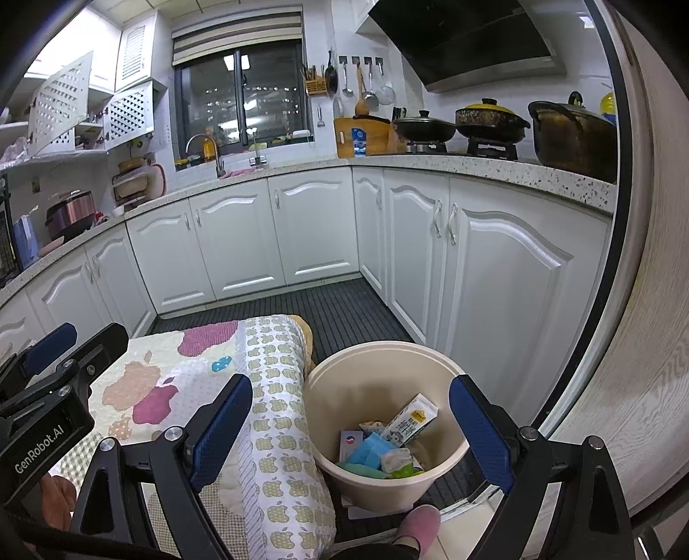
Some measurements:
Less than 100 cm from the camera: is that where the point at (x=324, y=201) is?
No.
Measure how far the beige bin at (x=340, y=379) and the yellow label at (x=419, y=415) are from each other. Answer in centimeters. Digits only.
16
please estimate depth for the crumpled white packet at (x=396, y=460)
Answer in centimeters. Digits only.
40
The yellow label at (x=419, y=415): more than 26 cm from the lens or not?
Yes.
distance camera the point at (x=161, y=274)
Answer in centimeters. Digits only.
134
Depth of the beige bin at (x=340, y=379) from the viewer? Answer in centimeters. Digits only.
46
